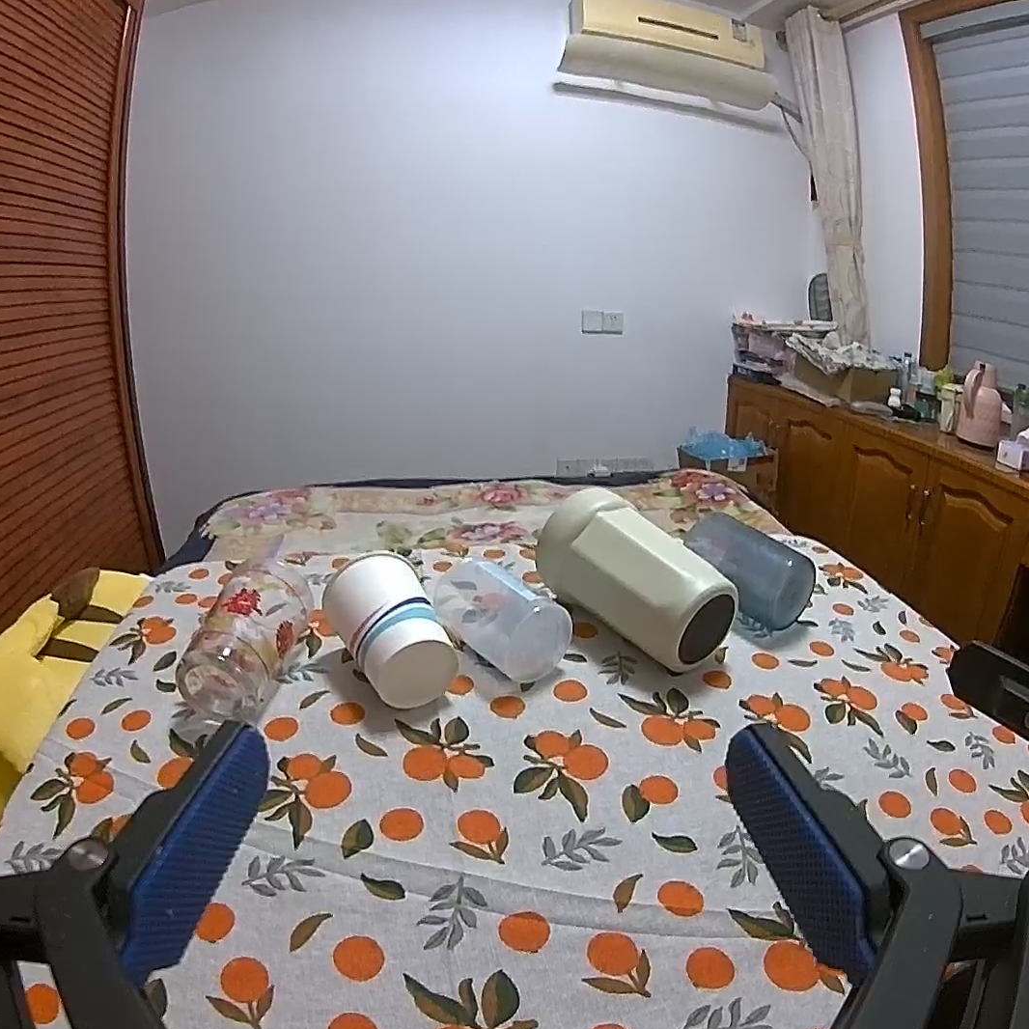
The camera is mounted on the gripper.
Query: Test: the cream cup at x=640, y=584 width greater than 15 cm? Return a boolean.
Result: false
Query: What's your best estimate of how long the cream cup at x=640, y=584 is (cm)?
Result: It's 15.1 cm long.
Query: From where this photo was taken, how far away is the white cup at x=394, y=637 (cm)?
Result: Looks like 32.6 cm.
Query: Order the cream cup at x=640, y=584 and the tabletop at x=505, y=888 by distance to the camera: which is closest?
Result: The tabletop is closer.
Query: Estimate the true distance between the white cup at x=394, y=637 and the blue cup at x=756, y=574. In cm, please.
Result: Approximately 27.1 cm.
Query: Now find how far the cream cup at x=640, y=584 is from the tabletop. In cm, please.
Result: 21.1 cm
